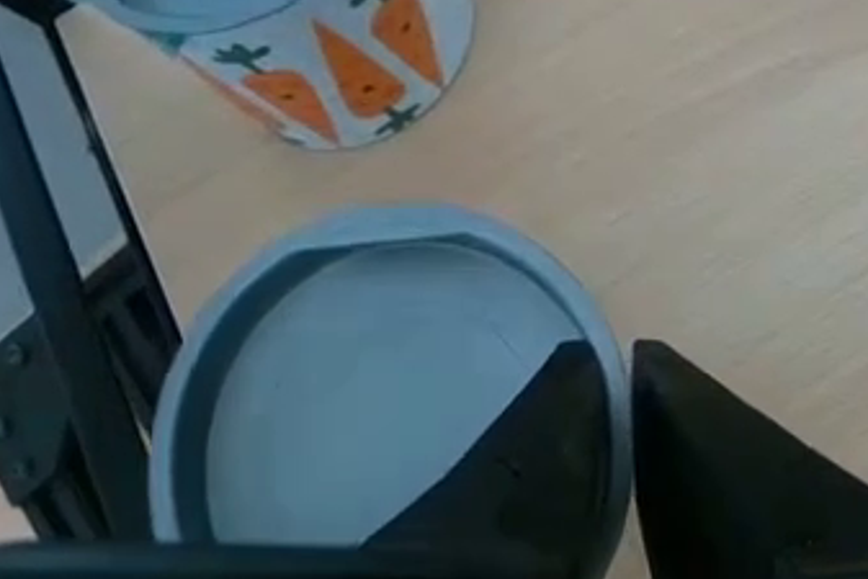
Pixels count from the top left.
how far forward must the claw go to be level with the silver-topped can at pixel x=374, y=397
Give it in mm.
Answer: 7 mm
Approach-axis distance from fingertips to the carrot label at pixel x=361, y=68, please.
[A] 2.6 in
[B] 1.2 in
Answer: [A]
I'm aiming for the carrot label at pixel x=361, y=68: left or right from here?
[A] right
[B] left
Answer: [B]
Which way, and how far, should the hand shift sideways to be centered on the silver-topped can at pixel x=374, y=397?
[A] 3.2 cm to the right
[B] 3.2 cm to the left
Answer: [B]
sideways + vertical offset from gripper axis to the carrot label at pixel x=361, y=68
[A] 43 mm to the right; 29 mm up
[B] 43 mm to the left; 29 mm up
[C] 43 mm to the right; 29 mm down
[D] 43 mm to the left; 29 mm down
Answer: [B]
